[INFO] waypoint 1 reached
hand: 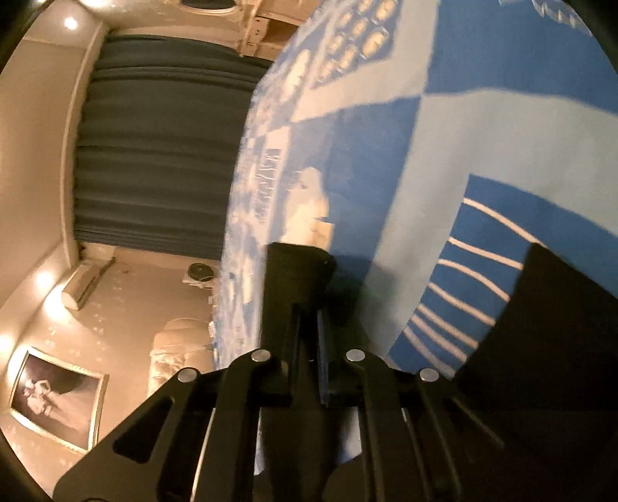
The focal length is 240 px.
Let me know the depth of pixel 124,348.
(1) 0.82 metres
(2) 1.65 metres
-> (2) 1.65 metres
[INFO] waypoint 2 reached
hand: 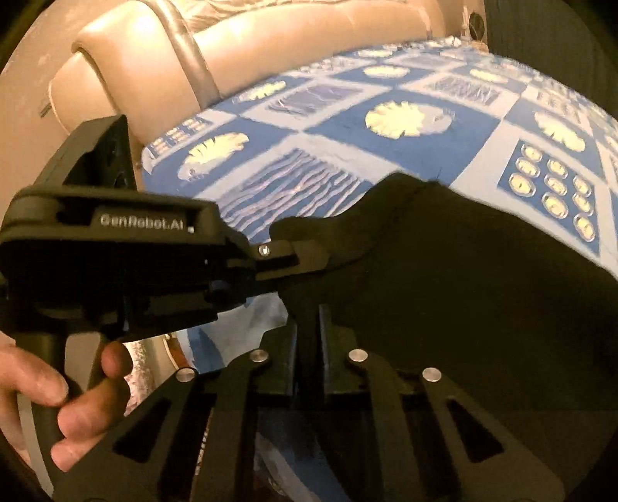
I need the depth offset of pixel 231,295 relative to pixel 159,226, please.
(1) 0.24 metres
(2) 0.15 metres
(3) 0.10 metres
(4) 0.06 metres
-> (4) 0.06 metres
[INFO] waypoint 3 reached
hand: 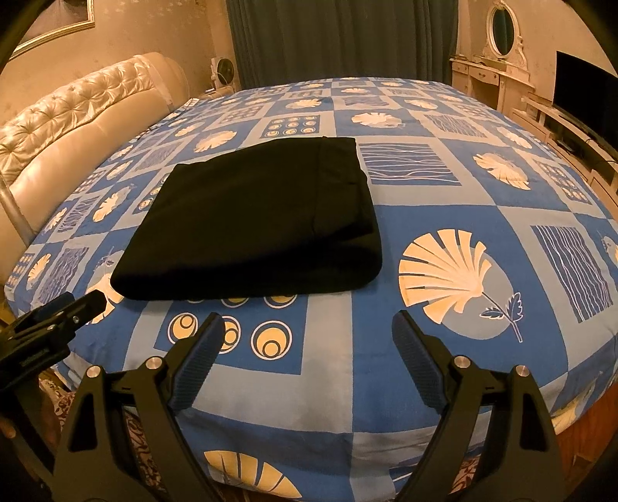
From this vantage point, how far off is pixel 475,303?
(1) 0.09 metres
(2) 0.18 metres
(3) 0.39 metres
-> (2) 0.18 metres
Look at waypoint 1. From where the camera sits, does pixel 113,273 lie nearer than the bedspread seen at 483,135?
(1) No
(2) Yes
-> (1) No
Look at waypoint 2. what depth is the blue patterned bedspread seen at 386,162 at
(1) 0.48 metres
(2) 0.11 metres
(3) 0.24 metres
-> (3) 0.24 metres
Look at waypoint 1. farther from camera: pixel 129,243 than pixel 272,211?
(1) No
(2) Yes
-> (2) Yes
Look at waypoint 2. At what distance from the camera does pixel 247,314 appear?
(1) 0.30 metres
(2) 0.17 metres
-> (2) 0.17 metres
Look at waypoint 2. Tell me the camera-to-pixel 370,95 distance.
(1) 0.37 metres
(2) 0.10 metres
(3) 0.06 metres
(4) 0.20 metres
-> (1) 0.37 metres
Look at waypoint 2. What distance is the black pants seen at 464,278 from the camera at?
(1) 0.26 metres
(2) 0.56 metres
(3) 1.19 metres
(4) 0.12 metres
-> (4) 0.12 metres
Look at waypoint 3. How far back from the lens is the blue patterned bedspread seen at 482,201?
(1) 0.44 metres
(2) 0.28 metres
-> (2) 0.28 metres
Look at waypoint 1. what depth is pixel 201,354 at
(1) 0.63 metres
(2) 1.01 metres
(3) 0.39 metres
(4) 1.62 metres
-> (4) 1.62 metres
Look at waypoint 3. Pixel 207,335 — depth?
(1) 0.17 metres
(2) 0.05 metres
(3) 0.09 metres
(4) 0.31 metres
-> (3) 0.09 metres
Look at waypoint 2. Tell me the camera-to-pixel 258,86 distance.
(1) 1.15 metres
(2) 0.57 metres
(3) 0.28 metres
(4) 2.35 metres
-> (2) 0.57 metres
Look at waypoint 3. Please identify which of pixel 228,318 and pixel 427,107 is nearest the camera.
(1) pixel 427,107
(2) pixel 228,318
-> (2) pixel 228,318
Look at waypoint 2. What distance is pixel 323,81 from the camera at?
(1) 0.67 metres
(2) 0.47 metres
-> (2) 0.47 metres
